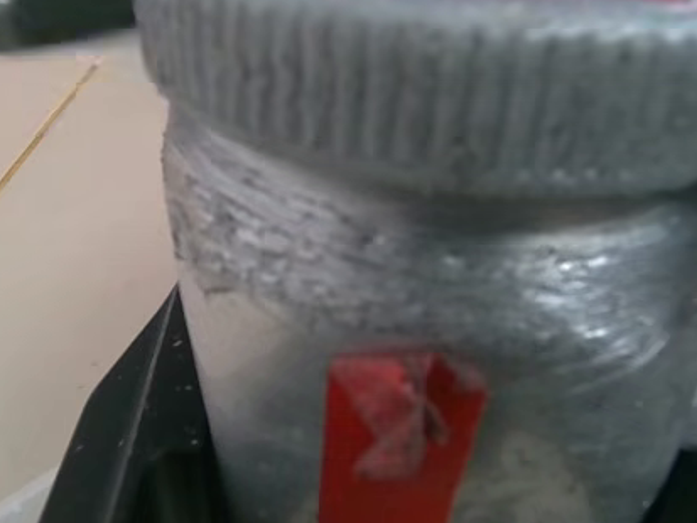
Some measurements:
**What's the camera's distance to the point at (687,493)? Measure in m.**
0.064 metres

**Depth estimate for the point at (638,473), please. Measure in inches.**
2.4 inches

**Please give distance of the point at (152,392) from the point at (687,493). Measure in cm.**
5.2 centimetres

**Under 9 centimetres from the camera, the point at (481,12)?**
Yes

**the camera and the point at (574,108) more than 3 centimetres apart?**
Yes

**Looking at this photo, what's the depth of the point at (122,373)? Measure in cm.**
6.9 centimetres

